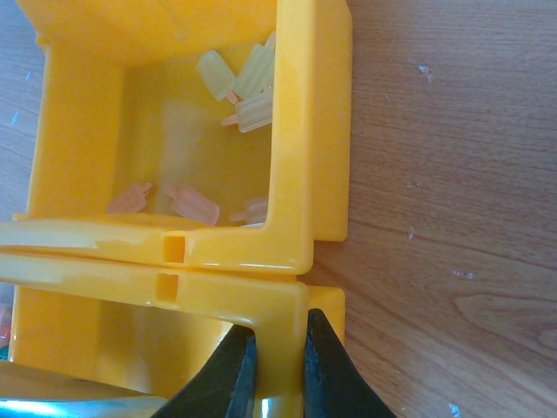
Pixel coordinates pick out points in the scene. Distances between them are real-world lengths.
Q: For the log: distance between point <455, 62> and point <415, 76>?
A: 1.5 cm
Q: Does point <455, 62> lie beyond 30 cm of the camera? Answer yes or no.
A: No
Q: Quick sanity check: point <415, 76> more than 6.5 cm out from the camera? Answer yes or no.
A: Yes
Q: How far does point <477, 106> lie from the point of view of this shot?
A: 12.8 cm
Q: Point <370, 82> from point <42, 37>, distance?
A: 17.1 cm
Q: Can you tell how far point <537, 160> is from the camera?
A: 11.7 cm
